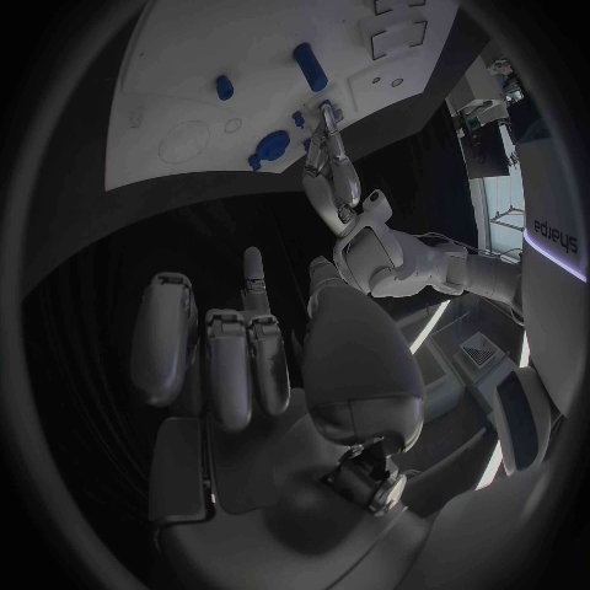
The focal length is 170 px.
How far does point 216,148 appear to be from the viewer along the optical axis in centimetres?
17.8

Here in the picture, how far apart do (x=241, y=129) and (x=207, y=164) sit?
6.8 cm

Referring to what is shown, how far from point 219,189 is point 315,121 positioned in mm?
222

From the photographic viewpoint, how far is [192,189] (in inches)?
9.51

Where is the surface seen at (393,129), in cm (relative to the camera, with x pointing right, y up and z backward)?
(32.2, 41.6, -35.9)

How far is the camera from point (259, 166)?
0.26 meters

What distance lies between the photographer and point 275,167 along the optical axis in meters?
0.35

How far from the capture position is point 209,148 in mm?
168

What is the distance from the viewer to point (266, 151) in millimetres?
234

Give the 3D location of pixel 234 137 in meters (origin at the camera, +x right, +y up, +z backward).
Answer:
(-0.078, 0.171, -0.176)

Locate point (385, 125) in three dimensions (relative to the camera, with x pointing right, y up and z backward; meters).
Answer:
(0.262, 0.378, -0.324)

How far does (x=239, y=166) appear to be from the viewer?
0.26 meters

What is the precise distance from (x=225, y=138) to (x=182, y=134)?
64mm

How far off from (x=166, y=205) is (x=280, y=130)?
0.22 m

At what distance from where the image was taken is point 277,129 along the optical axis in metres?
0.21

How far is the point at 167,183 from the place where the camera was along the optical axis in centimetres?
17.9

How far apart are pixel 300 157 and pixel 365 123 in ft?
0.59
